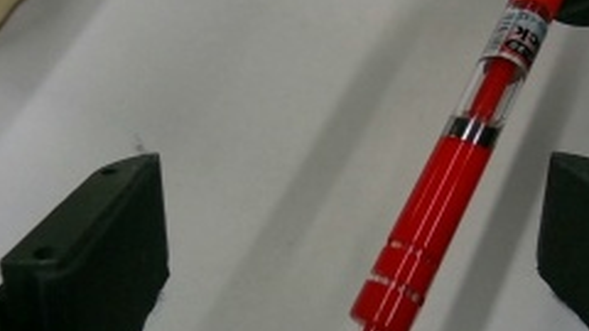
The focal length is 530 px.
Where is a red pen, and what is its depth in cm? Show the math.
Pixel: (450, 185)
Endpoints: (427, 163), (475, 187)
Apparent size = sqrt((475 - 427)**2 + (187 - 163)**2) = 54 px
Real size ~ 1.1 cm
Depth = focal length * real size / apparent size = 530 * 1.1 / 54 = 10.8 cm
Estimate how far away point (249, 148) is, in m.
0.206
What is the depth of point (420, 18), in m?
0.222
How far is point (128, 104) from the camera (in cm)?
21.8
